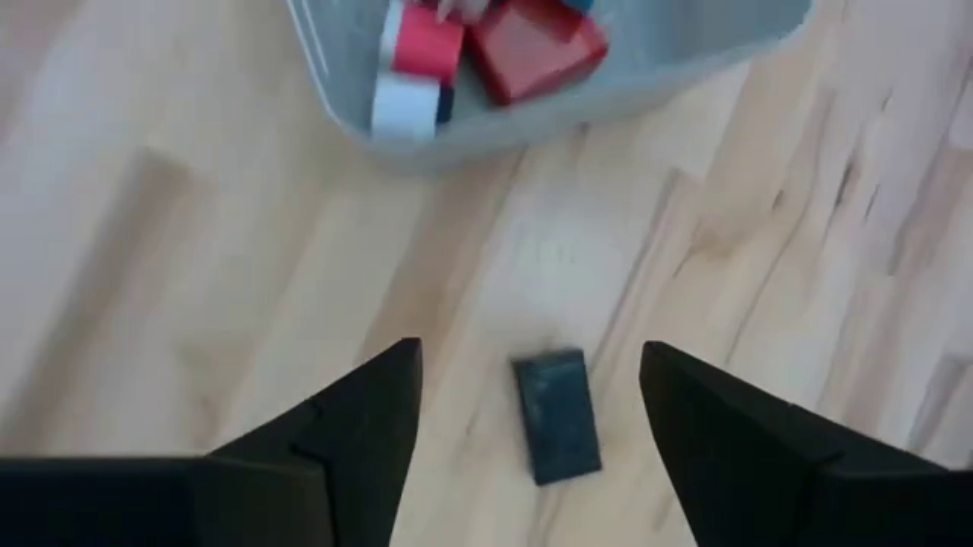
**Camera frame question: should the TCP go up or down to point at the small black rectangular block seen at 552,373?
(A) up (B) down**
B

**Where is the small black rectangular block seen at 552,373 left-right relative to the gripper fingers, and how far?
(A) right 21mm (B) left 21mm**
A

**Would the gripper still be short of the small black rectangular block seen at 552,373 after advancing 160mm in the direction it points?
(A) No (B) Yes**
A

